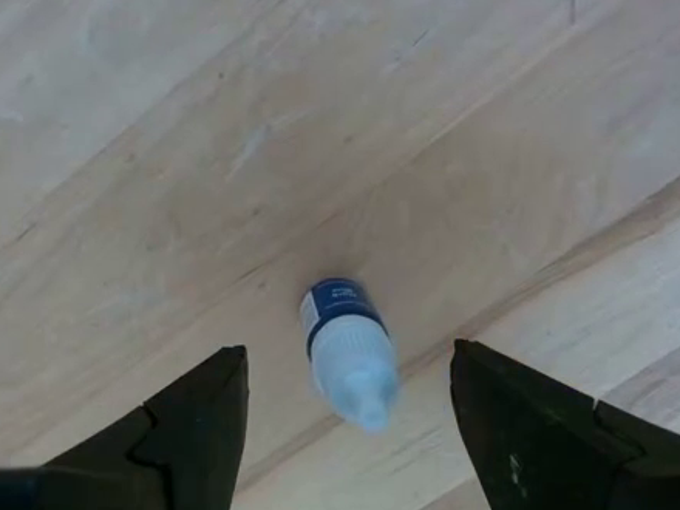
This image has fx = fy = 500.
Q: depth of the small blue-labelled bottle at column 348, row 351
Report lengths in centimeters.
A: 10.1 cm from the camera.
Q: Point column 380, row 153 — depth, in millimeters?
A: Roughly 123 mm.
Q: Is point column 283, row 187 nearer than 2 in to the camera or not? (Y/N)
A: N.
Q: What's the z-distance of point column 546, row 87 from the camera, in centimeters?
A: About 12.4 cm from the camera.
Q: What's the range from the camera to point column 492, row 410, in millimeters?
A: It's about 88 mm away.
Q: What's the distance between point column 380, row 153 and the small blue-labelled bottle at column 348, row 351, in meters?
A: Looks like 0.050 m.
